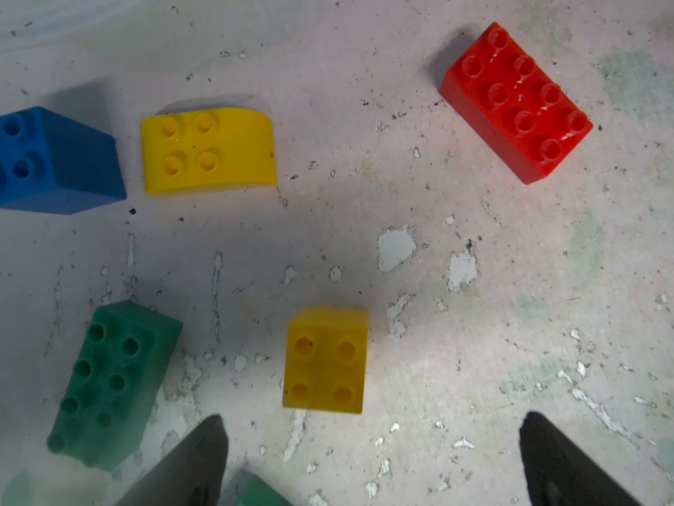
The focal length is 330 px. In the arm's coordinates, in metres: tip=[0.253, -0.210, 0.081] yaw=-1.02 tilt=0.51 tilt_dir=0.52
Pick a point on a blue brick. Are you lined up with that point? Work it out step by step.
Blue brick: at (45, 162)
Spot straight below the gripper: (371, 343)
Offset right in the picture ~ -0.135 m
Offset up in the picture ~ 0.080 m
Picture right, in the arm's axes = (cos(yaw), sin(yaw)) = (cos(-1.02), sin(-1.02)) = (0.523, -0.852)
Picture up, in the arm's axes = (-sin(yaw), cos(yaw)) = (0.852, 0.523)
Move = offset right * picture right + offset up * picture up = -0.135 * (0.523, -0.852) + 0.080 * (0.852, 0.523) = (-0.002, 0.157) m
New position = tip + move = (0.253, -0.210) + (-0.002, 0.157) = (0.251, -0.053) m
Length of the move = sqrt((-0.002)**2 + 0.157**2) = 0.157 m
Lined up (within 0.02 m)? 0.157 >= 0.02, so no
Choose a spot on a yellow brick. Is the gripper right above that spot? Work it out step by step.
Yellow brick: at (210, 150)
Spot straight below the gripper: (371, 343)
Offset right in the picture ~ -0.074 m
Offset up in the picture ~ 0.088 m
Picture right, in the arm's axes = (cos(yaw), sin(yaw)) = (cos(-1.02), sin(-1.02)) = (0.523, -0.852)
Picture up, in the arm's axes = (-sin(yaw), cos(yaw)) = (0.852, 0.523)
Move = offset right * picture right + offset up * picture up = -0.074 * (0.523, -0.852) + 0.088 * (0.852, 0.523) = (0.036, 0.109) m
New position = tip + move = (0.253, -0.210) + (0.036, 0.109) = (0.289, -0.101) m
Length of the move = sqrt(0.036**2 + 0.109**2) = 0.115 m
Lined up (within 0.02 m)? 0.115 >= 0.02, so no
